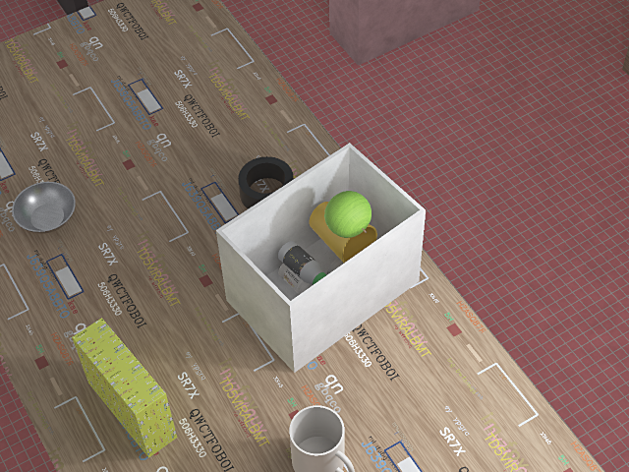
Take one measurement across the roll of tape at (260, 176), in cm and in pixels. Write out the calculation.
Physical size ≈ 10.9 cm
Endpoints: (240, 190), (284, 161)
Size in the image = √((284 − 240)² + (190 − 161)²) = 53 px
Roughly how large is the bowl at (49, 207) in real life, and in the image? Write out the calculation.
Physical size ≈ 11.8 cm
Endpoints: (12, 207), (74, 207)
Size in the image = 74 − 12 = 62 px
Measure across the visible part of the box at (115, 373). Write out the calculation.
Physical size ≈ 24.1 cm
Endpoints: (81, 331), (170, 441)
Size in the image = √((170 − 81)² + (441 − 331)²) = 141 px
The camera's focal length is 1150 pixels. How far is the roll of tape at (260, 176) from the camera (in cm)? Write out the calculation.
Distance = focal length × physical size / size in the image = 1150 × 10.9 / 53 = 236.5 cm
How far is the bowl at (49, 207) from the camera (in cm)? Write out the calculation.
Distance = focal length × physical size / size in the image = 1150 × 11.8 / 62 = 218.9 cm
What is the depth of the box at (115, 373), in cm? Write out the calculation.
Distance = focal length × physical size / size in the image = 1150 × 24.1 / 141 = 196.6 cm
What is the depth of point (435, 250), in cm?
320.2
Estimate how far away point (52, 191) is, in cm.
227.5
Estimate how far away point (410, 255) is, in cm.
205.7
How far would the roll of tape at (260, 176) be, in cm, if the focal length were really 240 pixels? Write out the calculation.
Distance = focal length × physical size / size in the image = 240 × 10.9 / 53 = 49.4 cm
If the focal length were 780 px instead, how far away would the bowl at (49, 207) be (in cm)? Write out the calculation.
Distance = focal length × physical size / size in the image = 780 × 11.8 / 62 = 148.5 cm
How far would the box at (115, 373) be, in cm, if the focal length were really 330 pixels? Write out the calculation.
Distance = focal length × physical size / size in the image = 330 × 24.1 / 141 = 56.4 cm
